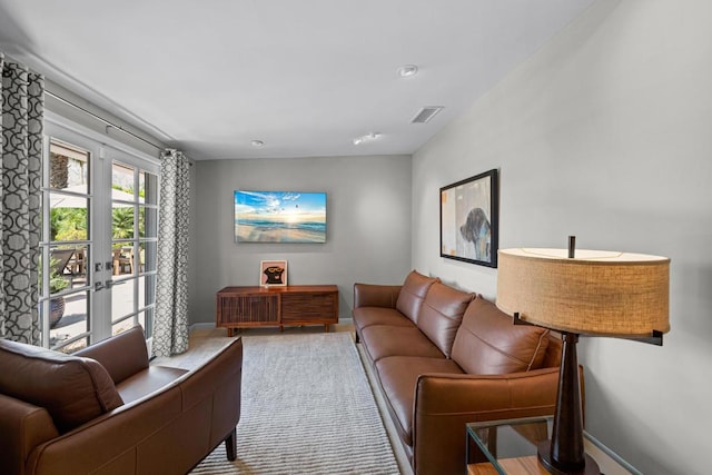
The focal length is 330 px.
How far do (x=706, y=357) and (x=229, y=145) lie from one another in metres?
4.11

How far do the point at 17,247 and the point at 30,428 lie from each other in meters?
1.34

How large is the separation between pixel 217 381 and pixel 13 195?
61.5 inches

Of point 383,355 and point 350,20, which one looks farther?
point 383,355

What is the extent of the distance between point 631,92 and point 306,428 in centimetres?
254

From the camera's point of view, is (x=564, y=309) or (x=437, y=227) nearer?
(x=564, y=309)

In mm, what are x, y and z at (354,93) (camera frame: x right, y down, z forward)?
(-13, -1095, 2518)

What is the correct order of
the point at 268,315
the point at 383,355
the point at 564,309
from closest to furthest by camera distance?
the point at 564,309 → the point at 383,355 → the point at 268,315

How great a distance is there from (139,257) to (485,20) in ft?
11.7

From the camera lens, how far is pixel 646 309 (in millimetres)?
925

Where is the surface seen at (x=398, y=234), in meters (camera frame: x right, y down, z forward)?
(0.60, -0.05, 4.66)

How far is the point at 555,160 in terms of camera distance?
182cm

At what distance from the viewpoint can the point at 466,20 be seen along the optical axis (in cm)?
166

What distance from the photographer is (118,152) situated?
2990mm

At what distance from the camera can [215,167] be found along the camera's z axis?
4.52 meters

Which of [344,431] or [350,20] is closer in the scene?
[350,20]

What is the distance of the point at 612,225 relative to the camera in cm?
147

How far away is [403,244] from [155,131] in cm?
323

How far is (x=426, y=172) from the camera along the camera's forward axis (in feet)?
13.1

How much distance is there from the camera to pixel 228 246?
454 cm

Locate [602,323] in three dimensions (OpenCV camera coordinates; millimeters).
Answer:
(695, 242, 931)

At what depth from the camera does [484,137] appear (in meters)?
2.60

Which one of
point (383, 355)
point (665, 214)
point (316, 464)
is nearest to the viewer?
point (665, 214)
